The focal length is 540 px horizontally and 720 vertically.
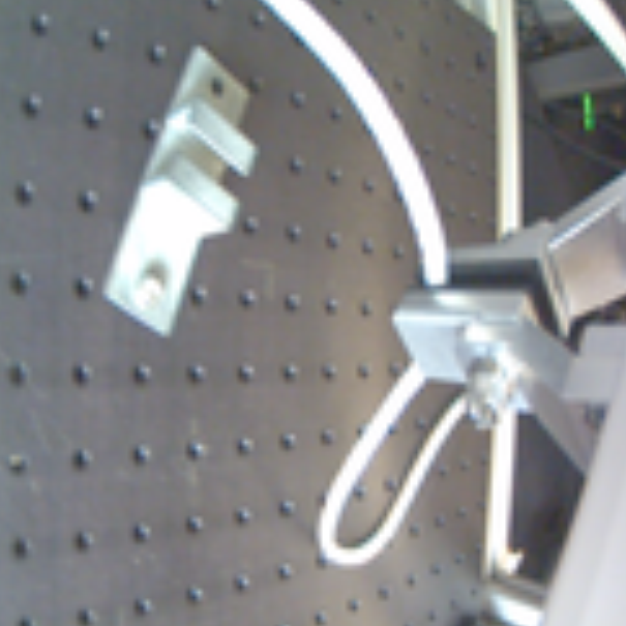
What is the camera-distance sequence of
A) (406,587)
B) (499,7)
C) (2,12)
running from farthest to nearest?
1. (499,7)
2. (406,587)
3. (2,12)

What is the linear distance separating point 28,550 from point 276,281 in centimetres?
14.6

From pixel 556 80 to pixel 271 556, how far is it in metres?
1.900

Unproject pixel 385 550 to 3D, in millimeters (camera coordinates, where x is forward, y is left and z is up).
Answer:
(316, -44, -109)

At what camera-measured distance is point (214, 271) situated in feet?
0.790

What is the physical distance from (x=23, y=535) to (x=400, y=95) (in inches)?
10.62

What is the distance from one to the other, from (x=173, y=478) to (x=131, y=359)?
44 mm

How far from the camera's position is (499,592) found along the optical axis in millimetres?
388

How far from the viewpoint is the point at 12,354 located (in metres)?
0.185

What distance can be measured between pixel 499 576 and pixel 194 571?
0.265 metres

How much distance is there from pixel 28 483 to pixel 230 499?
0.094 m

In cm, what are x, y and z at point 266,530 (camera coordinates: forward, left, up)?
(26.0, 2.3, -8.1)

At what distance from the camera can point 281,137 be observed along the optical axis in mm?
263

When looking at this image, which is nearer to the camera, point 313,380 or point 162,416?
point 162,416

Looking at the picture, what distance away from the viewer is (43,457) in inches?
7.57

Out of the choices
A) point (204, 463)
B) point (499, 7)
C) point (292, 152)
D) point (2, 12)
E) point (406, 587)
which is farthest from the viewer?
point (499, 7)

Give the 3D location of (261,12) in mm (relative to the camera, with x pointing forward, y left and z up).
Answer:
(252, 25, 111)

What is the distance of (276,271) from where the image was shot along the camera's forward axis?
0.862ft

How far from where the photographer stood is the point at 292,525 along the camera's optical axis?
10.66 inches

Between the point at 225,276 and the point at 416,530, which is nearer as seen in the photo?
the point at 225,276

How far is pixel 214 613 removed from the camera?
241 millimetres

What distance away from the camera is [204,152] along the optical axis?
0.758ft

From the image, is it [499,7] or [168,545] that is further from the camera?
[499,7]
